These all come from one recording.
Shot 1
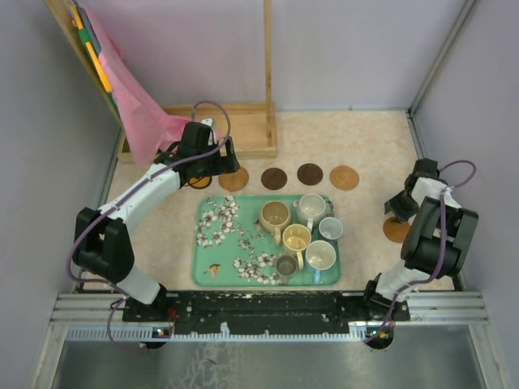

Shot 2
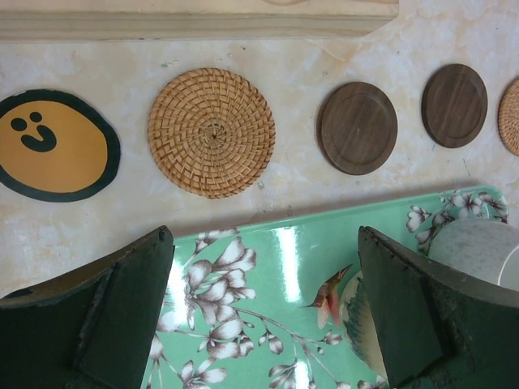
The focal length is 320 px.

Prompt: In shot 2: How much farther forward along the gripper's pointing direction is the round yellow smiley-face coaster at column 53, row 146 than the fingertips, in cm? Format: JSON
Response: {"result_cm": 9.5}

